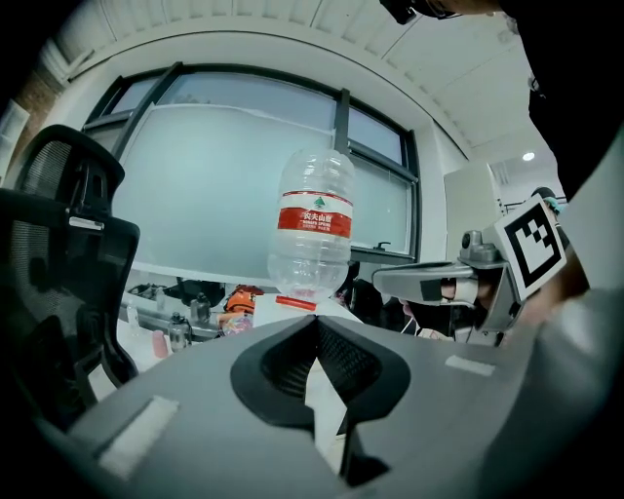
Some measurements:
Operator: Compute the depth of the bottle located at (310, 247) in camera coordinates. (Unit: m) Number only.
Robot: 0.335
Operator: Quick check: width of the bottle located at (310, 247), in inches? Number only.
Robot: 7.1
